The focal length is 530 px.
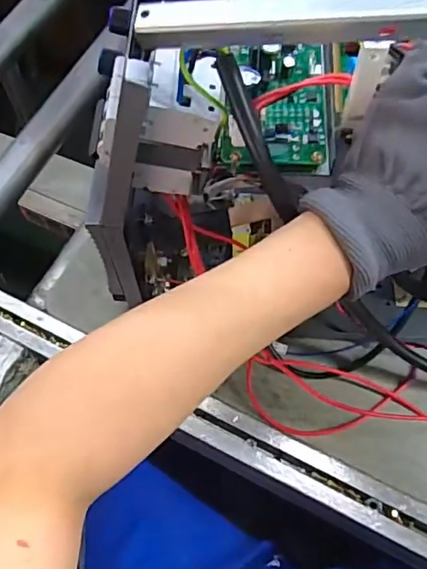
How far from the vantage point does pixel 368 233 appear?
295 millimetres

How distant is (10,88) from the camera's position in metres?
1.328

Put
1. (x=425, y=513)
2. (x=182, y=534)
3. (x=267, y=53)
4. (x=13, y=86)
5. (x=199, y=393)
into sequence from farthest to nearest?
1. (x=13, y=86)
2. (x=182, y=534)
3. (x=425, y=513)
4. (x=267, y=53)
5. (x=199, y=393)

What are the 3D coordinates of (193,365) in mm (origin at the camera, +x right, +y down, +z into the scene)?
(-11, 42, 275)

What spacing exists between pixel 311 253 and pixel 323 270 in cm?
1.1

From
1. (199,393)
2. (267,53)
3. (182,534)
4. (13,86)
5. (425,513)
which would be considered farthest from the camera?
(13,86)

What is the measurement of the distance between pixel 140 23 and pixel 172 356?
0.569 feet

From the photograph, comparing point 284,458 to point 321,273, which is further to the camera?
point 284,458

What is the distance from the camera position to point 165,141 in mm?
332

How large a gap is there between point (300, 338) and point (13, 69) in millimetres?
1135

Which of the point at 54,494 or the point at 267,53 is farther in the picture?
the point at 267,53

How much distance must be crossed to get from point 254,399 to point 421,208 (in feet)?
0.845

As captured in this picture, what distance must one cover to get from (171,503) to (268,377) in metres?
0.169

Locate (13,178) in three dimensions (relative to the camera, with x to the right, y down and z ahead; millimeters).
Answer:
(-252, -133, 657)

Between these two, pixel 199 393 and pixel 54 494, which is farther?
pixel 199 393

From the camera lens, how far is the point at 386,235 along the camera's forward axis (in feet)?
0.974

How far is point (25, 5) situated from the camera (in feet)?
2.565

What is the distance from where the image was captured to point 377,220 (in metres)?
0.294

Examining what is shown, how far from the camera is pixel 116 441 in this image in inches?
9.84

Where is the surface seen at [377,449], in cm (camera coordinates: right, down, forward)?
(14.1, 14.5, 47.7)

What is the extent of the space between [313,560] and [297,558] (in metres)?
0.017

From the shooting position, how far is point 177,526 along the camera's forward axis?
1.721 ft

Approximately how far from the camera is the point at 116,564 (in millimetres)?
510
